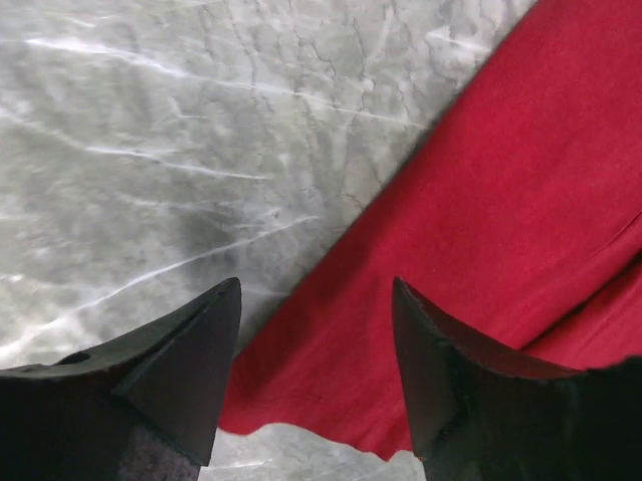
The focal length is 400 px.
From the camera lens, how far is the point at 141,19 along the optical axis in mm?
108

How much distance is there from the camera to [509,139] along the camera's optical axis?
0.487 ft

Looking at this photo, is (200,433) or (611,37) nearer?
(200,433)

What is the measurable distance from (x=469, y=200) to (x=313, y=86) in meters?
0.078

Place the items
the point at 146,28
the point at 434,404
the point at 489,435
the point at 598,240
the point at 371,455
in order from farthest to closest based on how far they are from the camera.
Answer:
the point at 371,455 → the point at 598,240 → the point at 146,28 → the point at 434,404 → the point at 489,435

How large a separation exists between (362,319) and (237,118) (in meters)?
0.105

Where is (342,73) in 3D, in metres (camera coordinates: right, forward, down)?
(0.007, 0.126, -0.054)

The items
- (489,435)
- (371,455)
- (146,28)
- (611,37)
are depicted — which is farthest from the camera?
(371,455)

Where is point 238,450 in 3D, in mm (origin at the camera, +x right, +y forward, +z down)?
(-46, 219, 117)

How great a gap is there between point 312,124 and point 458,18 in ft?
0.189

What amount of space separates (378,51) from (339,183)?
46 mm

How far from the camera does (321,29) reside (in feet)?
0.388

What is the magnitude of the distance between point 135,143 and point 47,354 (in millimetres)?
98

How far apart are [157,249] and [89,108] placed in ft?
0.169

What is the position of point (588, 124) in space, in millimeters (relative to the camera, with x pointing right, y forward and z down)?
(105, 152, -46)

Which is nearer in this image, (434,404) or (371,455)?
(434,404)

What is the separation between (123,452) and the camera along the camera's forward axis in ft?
0.225

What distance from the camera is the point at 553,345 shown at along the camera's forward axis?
0.225 m

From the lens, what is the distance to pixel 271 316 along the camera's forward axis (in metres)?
0.173

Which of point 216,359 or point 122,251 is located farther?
point 122,251

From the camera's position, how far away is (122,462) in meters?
0.070

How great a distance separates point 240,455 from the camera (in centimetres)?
22.2

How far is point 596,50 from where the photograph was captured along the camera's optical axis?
0.137m
